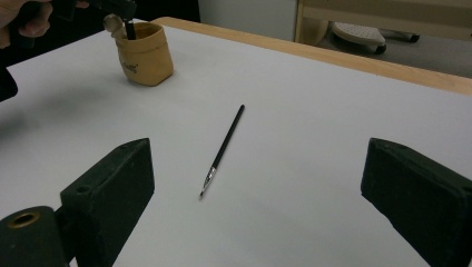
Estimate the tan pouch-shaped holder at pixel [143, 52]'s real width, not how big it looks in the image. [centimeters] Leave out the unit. 7.7
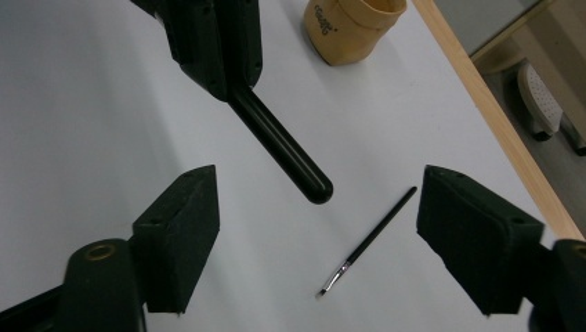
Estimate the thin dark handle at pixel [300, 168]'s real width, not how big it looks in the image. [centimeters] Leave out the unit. 1.1
